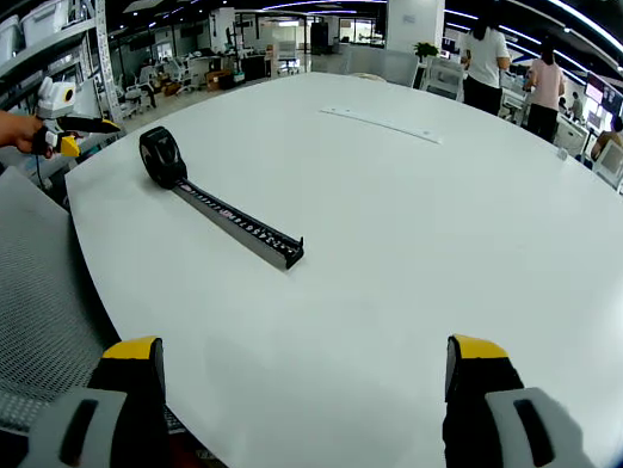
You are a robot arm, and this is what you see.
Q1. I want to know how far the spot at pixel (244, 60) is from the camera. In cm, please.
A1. 401

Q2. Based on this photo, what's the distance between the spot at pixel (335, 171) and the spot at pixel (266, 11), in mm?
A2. 6709

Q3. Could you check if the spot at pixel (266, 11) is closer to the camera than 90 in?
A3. nope

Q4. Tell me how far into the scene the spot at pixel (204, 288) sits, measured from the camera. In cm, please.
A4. 22

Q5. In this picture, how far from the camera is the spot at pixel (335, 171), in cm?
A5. 36

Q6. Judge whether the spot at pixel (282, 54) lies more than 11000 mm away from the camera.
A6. nope

